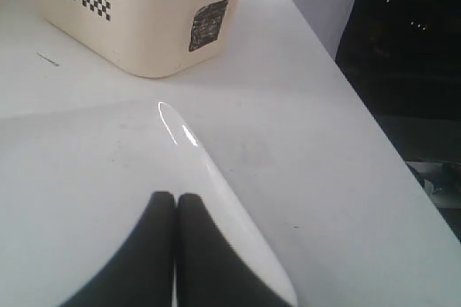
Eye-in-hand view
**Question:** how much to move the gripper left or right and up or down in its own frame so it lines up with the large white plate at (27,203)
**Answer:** left: 105 mm, then down: 106 mm

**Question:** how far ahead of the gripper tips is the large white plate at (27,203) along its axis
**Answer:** 173 mm

